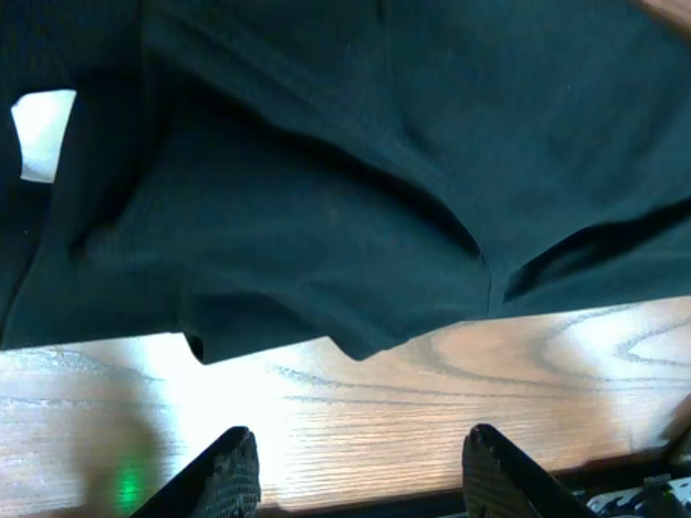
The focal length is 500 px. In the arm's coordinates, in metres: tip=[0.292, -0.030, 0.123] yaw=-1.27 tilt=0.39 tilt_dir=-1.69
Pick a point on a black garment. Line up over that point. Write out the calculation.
Black garment: at (363, 170)
Going straight down, the gripper lands at: (255, 213)
Gap right in the image ≈ 0.045 m
Gap up in the image ≈ 0.005 m
Image right, in the arm's axes = (cos(yaw), sin(yaw)) = (cos(-1.27), sin(-1.27)) = (0.296, -0.955)
Image up, in the arm's axes = (-sin(yaw), cos(yaw)) = (0.955, 0.296)
Move = gap right × image right + gap up × image up = 0.045 × (0.296, -0.955) + 0.005 × (0.955, 0.296) = (0.018, -0.041) m
Target = tip + move = (0.292, -0.030) + (0.018, -0.041) = (0.310, -0.071) m
Length of the move = √(0.018² + (-0.041)²) = 0.045 m
Lined up before moving (within 0.02 m)? 0.045 ≥ 0.02, so no
